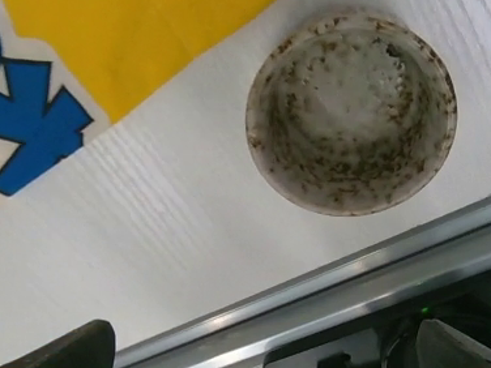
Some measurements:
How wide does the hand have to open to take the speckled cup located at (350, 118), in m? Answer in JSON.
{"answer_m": 0.071}
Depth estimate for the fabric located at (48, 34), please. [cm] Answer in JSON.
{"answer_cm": 20.3}
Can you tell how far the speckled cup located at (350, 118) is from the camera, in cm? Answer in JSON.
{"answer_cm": 20.9}
